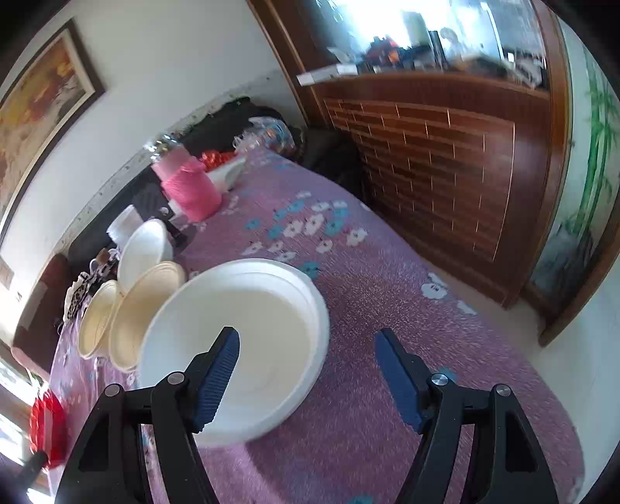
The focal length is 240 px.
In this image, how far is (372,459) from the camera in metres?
0.109

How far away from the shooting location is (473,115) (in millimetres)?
422

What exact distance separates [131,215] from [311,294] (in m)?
0.435

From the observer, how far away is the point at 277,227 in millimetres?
296

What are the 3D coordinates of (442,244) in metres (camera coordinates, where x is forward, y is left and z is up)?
(0.917, -0.595, 0.102)

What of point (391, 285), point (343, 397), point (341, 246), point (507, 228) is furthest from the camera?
point (507, 228)

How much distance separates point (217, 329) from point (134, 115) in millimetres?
1773

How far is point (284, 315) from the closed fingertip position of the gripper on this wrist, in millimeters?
60

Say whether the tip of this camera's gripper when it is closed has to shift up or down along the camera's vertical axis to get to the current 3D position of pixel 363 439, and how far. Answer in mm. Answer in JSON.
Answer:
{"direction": "down", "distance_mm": 75}

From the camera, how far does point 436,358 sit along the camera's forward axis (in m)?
0.131

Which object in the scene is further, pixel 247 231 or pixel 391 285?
pixel 247 231

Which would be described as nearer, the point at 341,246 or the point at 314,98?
the point at 341,246

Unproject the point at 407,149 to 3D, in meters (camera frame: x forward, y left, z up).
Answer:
(0.758, -0.379, 0.441)

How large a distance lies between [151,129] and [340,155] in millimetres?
1316

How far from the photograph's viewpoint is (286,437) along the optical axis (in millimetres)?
139

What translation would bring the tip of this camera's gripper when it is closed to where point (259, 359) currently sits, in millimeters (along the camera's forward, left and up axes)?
(51, 39, -38)

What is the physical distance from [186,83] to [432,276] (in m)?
1.820

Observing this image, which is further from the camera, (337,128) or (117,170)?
(117,170)

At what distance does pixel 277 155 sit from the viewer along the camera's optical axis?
499mm

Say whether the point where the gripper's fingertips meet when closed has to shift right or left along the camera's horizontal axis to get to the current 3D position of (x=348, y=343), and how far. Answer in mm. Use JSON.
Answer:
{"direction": "right", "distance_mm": 31}

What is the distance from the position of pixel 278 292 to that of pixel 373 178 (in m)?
1.080

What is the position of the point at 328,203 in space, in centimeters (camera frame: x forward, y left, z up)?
(27.9, -2.7, 7.7)

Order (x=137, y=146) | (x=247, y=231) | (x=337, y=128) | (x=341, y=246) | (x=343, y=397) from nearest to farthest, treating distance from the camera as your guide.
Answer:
1. (x=343, y=397)
2. (x=341, y=246)
3. (x=247, y=231)
4. (x=337, y=128)
5. (x=137, y=146)

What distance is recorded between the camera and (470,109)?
41.6 centimetres

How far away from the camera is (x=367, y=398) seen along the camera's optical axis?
139 millimetres

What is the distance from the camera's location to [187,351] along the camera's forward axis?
0.595ft

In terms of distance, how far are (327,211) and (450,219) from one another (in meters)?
0.752
